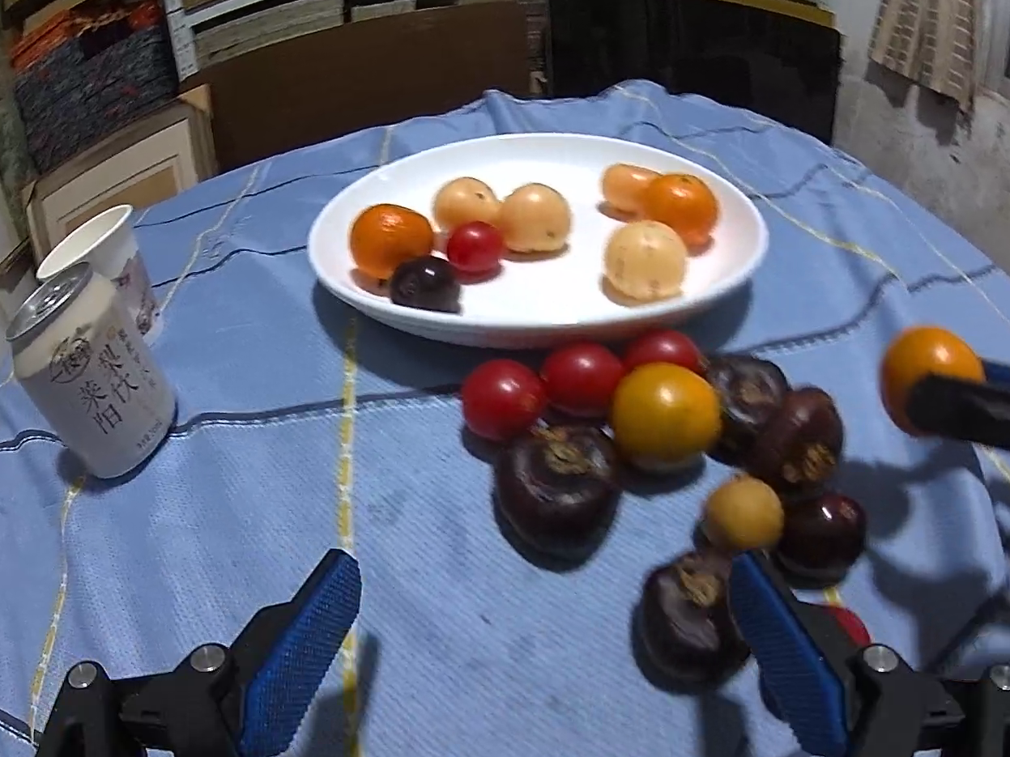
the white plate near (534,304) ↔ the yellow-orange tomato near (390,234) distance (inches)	3.1
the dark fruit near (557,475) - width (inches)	1.5
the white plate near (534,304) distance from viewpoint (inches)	9.3
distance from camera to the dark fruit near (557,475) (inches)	6.0
